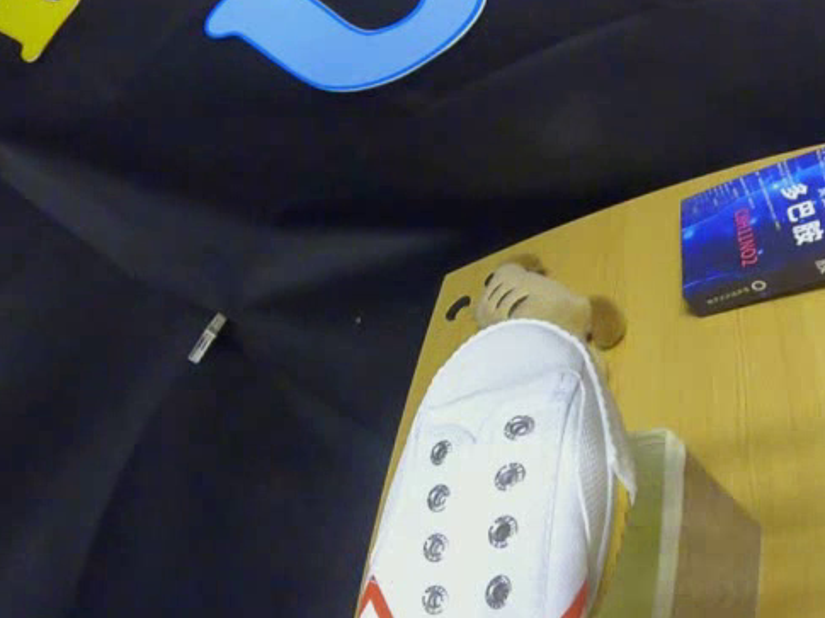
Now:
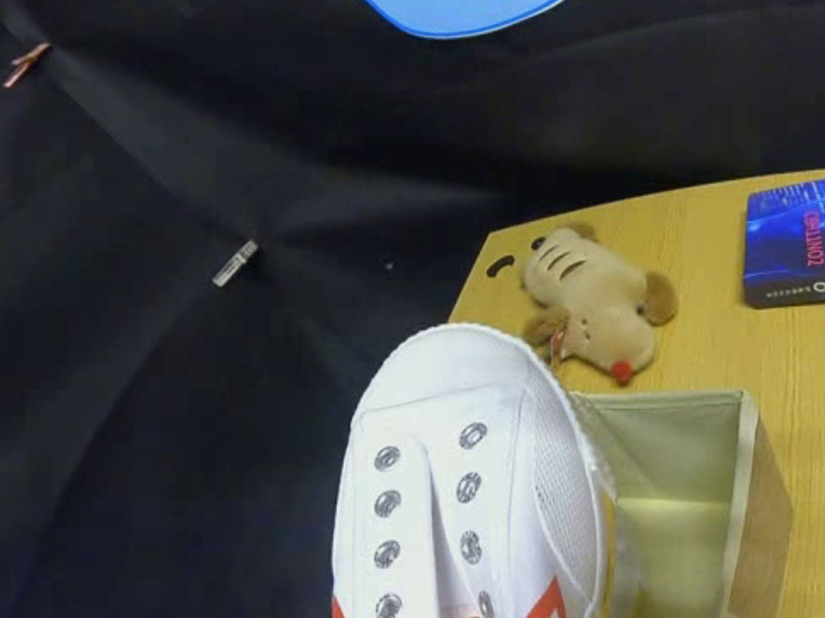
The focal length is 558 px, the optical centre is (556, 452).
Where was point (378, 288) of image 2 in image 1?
[350, 344]
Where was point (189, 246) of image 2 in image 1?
[159, 325]
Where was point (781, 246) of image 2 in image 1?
[716, 249]
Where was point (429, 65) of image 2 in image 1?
[353, 117]
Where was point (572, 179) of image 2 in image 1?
[514, 210]
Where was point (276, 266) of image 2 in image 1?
[246, 336]
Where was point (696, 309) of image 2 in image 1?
[643, 326]
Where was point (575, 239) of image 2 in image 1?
[519, 273]
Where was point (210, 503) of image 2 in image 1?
[220, 568]
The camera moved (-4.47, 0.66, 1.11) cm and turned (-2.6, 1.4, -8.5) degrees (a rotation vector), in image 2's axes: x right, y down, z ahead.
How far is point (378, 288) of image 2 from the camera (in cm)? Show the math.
Same point in image 1: (350, 344)
Lens distortion: too large to triangulate
Depth ≈ 99.7 cm
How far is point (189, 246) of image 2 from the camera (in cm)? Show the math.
Same point in image 1: (159, 325)
Lens distortion: too large to triangulate
Depth ≈ 76.7 cm
